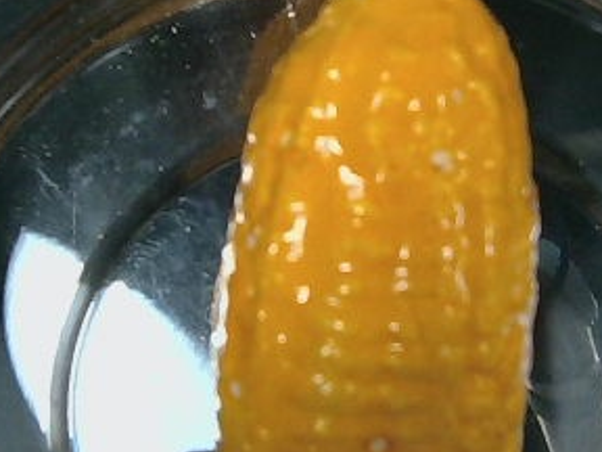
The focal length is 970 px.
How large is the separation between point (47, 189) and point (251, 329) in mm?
77

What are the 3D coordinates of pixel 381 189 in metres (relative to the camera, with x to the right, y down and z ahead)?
(0.010, -0.005, 0.122)

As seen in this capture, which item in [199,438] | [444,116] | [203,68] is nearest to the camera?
[444,116]

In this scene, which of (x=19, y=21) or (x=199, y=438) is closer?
(x=19, y=21)

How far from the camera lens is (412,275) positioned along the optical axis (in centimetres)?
12.2

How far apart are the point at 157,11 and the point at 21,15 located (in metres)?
0.03

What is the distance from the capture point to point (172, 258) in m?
0.20

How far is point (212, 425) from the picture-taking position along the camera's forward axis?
0.21 meters

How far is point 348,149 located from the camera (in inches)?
4.84

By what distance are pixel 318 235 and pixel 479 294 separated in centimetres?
2.2

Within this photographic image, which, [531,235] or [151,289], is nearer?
[531,235]

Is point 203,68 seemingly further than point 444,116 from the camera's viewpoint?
Yes

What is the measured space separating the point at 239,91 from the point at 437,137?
0.251ft

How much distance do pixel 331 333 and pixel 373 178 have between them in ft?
0.07

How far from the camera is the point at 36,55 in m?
0.16

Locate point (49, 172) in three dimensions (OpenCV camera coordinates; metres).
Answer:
(-0.049, -0.010, 0.186)

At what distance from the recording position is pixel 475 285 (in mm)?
125

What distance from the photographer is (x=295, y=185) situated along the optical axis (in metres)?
0.12

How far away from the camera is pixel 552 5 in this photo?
179mm

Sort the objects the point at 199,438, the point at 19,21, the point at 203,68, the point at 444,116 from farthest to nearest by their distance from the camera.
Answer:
the point at 199,438
the point at 203,68
the point at 19,21
the point at 444,116

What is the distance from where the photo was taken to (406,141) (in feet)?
0.40

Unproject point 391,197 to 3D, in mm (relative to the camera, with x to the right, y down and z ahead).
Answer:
(11, -4, 122)

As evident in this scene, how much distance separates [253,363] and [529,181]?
0.149 ft
